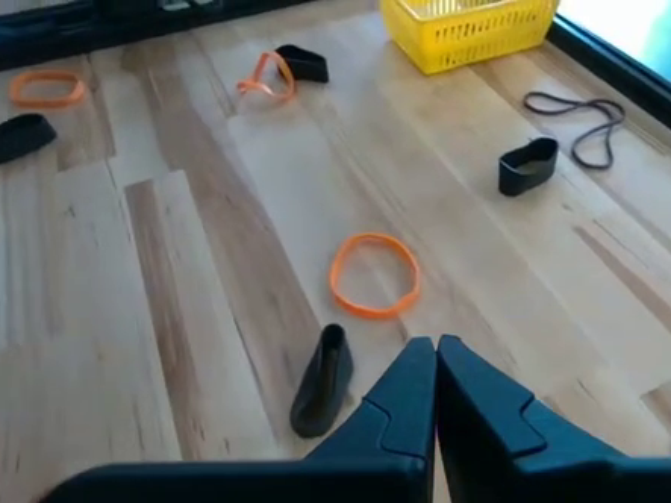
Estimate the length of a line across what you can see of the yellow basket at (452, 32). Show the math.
True size ≈ 14.0 cm
Edges: (393, 37), (543, 37)
Size in pixels = 543 − 393 = 150 px
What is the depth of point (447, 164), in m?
0.370
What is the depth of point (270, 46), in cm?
48.2
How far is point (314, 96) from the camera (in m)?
0.427
